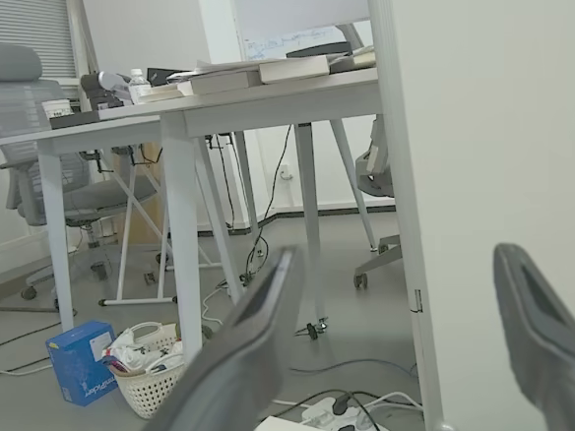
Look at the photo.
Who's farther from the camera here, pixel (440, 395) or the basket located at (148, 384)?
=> basket located at (148, 384)
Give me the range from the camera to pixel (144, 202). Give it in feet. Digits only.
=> 8.0
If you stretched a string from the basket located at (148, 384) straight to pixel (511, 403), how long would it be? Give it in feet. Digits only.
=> 3.2
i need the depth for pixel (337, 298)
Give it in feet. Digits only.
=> 6.1
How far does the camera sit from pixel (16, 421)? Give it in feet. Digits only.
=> 4.8
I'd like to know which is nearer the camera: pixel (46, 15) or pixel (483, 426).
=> pixel (483, 426)
